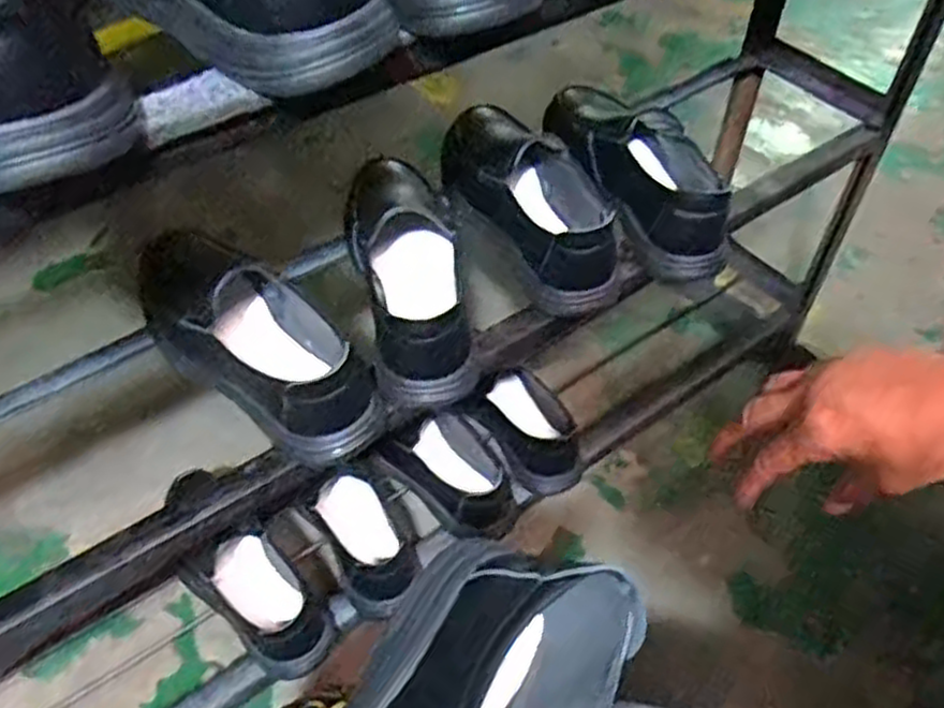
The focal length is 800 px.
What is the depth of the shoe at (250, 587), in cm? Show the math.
Edge pixels: (167, 492), (324, 658)
Real size across the view ~ 24.4 cm
Size in pixels = sqrt((324 - 167)**2 + (658 - 492)**2) = 228 px
Distance = focal length * real size / size in pixels = 800 * 24.4 / 228 = 85.6 cm
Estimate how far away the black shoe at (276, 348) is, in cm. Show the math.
Edge pixels: (140, 255), (377, 437)
Real size across the view ~ 23.8 cm
Size in pixels = sqrt((377 - 140)**2 + (437 - 255)**2) = 299 px
Distance = focal length * real size / size in pixels = 800 * 23.8 / 299 = 63.7 cm
